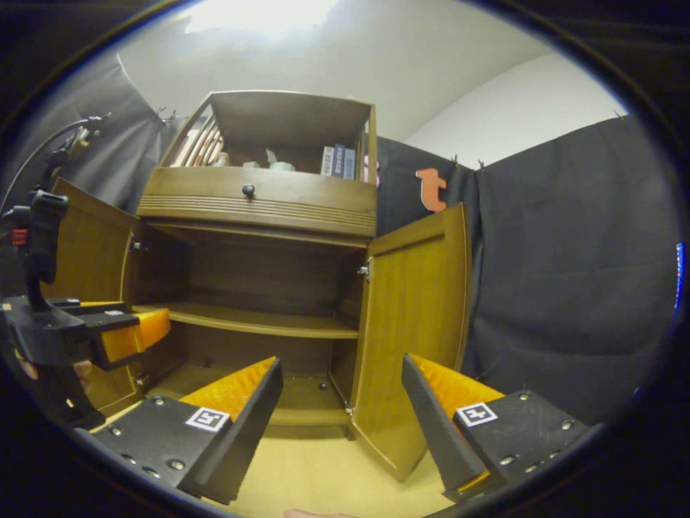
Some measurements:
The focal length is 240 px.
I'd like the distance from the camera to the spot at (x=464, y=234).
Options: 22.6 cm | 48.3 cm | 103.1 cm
22.6 cm
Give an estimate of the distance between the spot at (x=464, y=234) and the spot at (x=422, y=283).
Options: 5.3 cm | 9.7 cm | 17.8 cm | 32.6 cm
9.7 cm
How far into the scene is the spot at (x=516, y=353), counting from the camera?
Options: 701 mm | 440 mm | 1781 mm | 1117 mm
701 mm
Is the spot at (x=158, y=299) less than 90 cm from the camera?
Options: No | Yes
Yes
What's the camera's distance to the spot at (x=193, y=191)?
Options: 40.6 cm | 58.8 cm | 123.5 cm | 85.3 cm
40.6 cm
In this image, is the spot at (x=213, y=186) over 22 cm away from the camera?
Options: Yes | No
Yes
